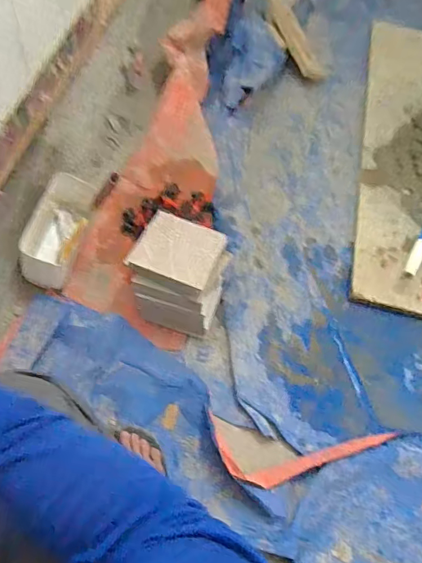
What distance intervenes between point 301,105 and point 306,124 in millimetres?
63

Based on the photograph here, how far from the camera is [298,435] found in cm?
88.5

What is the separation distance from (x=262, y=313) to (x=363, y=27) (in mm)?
1164

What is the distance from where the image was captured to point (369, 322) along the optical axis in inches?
42.30

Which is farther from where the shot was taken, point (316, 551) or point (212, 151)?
point (212, 151)

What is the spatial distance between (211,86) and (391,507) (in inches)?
44.73

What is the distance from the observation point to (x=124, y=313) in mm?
994

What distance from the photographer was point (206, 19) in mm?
1306

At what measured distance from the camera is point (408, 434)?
90.0 cm

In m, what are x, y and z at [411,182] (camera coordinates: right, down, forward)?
(0.513, -0.241, 1.243)

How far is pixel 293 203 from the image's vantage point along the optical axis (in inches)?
48.15

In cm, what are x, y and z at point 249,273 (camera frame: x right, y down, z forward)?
(8.8, -0.9, 106.6)

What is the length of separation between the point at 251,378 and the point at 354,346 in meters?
0.299

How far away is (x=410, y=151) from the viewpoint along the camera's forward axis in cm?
128.0

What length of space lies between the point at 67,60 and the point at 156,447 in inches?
29.65

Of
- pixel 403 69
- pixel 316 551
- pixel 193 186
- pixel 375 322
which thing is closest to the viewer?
pixel 316 551

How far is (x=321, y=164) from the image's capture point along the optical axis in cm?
131.0

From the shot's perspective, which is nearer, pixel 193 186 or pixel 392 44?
pixel 193 186

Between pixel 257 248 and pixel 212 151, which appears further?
pixel 212 151

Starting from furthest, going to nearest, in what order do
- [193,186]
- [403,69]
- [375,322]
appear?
[403,69] > [193,186] > [375,322]

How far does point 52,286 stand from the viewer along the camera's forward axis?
965mm

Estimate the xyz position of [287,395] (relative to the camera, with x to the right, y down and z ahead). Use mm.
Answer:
(163, 250, 927)

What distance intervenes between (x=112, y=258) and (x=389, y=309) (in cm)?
66.7
